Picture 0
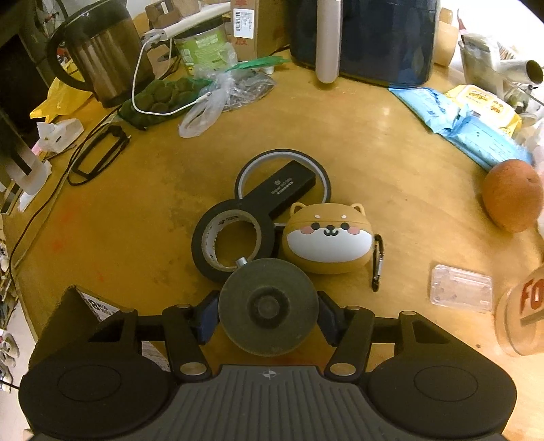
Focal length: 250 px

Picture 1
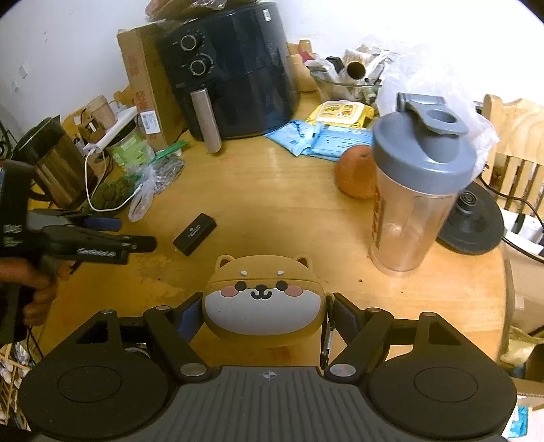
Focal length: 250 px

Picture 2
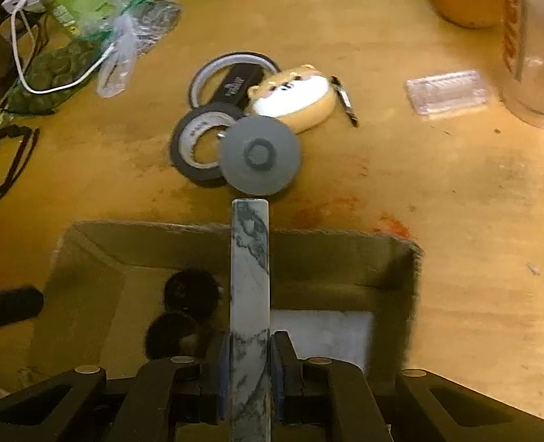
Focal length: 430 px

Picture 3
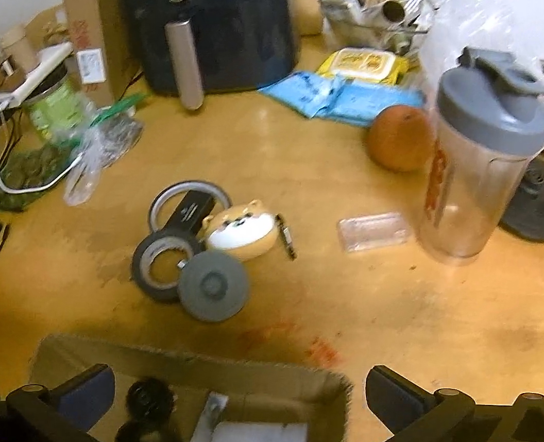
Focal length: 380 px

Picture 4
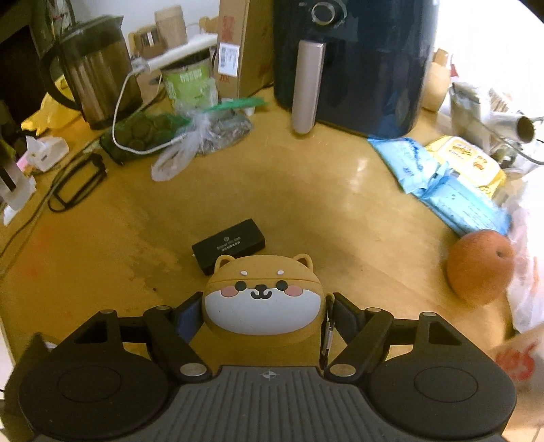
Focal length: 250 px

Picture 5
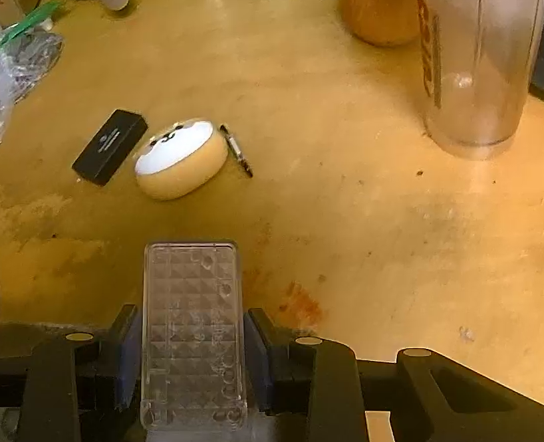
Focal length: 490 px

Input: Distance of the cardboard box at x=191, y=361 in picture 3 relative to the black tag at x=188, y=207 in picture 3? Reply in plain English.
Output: Just about 20.4 cm.
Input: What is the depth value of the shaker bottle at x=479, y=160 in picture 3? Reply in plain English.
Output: 25.3 cm.
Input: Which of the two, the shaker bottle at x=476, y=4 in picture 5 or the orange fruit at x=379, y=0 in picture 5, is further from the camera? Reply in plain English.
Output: The orange fruit is further away.
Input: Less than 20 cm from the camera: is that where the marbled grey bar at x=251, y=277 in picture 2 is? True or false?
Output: True
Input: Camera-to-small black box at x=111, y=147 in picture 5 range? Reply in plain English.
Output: About 38.9 cm.
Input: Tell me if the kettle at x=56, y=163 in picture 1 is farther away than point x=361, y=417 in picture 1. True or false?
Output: True
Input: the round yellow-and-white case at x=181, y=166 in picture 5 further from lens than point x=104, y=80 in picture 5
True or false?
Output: False
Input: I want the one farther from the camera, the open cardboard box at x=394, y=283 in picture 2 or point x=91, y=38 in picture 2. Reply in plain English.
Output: Probably point x=91, y=38 in picture 2.
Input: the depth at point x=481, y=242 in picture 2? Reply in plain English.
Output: 27.1 cm from the camera.
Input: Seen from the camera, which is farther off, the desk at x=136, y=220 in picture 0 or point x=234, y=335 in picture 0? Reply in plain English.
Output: the desk at x=136, y=220 in picture 0
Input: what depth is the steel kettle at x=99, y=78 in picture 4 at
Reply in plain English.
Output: Somewhere near 38.1 cm.
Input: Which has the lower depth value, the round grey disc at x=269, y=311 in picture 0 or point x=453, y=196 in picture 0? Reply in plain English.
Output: That's the round grey disc at x=269, y=311 in picture 0.
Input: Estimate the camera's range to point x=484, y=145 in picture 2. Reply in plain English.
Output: That's 30.5 cm.
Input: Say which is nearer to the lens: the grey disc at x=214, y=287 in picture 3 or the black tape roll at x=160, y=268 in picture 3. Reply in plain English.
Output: The grey disc, it seems.
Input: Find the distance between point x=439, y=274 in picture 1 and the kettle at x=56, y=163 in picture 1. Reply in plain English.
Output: Looks like 84.2 cm.
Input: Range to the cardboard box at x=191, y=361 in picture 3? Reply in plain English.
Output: About 24.6 cm.
